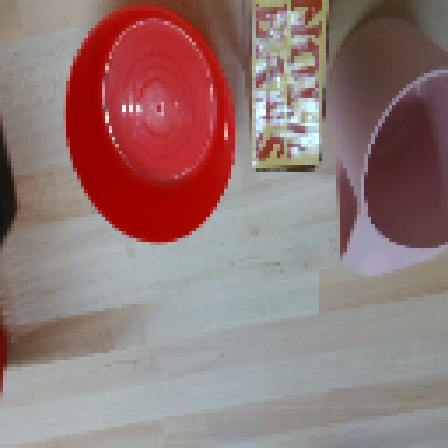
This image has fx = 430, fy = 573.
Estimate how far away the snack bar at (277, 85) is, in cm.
20.3
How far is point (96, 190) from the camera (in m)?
0.31
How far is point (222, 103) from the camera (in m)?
0.31
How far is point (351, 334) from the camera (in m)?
0.41
